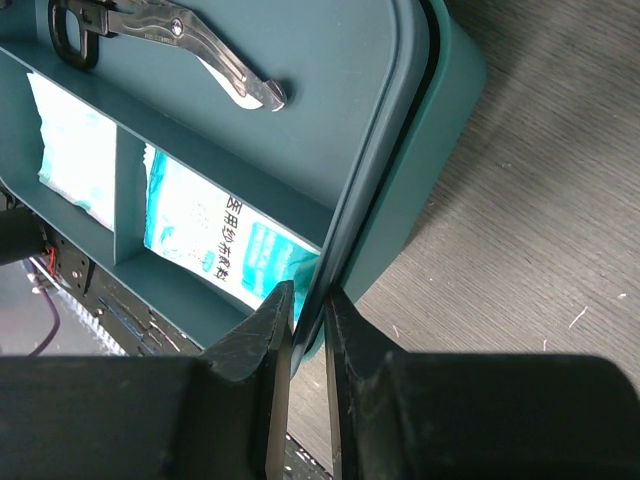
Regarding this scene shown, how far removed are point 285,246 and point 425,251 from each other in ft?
0.452

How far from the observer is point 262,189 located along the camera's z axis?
0.476 ft

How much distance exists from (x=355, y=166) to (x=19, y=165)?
0.708 feet

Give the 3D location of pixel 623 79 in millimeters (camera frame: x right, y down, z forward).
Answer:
(146, -78, 184)

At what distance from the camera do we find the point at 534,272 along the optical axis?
0.229 meters

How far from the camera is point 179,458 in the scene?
0.034m

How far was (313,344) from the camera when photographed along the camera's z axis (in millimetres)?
146

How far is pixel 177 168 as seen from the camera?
0.540ft

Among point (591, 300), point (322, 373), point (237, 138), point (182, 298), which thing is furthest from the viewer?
point (322, 373)

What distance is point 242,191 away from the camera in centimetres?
14.3

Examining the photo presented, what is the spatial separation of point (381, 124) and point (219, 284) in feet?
0.359

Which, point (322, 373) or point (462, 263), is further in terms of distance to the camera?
point (322, 373)

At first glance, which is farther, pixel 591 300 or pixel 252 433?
pixel 591 300

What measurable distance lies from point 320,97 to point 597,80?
14.9 centimetres

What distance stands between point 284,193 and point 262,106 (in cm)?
3.3

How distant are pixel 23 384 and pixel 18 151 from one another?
9.51 inches

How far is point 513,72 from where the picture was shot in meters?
0.204

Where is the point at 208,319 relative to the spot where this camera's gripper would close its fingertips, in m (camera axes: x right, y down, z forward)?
(-0.048, 0.018, 0.036)

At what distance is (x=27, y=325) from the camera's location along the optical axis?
24.19 inches

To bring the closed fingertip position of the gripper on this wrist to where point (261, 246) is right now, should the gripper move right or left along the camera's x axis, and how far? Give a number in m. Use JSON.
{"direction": "left", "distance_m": 0.019}

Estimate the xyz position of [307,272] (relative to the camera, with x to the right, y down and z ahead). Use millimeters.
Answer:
(-3, 11, 149)

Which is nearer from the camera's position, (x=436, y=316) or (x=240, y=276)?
(x=240, y=276)

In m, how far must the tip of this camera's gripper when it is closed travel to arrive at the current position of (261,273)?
0.023

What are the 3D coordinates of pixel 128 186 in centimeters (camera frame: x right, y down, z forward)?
(-8.3, -2.6, 17.4)

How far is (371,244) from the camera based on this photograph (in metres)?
0.138

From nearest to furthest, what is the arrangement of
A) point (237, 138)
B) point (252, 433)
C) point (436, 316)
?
1. point (252, 433)
2. point (237, 138)
3. point (436, 316)

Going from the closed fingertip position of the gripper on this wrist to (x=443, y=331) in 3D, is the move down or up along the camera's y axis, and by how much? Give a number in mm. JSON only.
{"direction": "down", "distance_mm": 42}
